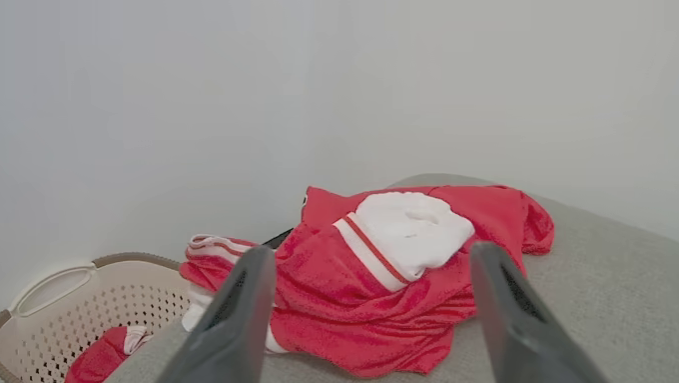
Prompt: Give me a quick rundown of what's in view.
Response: A crumpled pile of red and white fabric sits on a grey surface in front of a plain pale wall. To the left is a perforated laundry-style basket with more red and white fabric inside. Two blurry dark gripper fingers show at the bottom of the frame.

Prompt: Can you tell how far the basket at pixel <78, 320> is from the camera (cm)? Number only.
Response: 70.2

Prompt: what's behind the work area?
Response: A plain pale wall

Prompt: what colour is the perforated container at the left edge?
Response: Beige / off-white

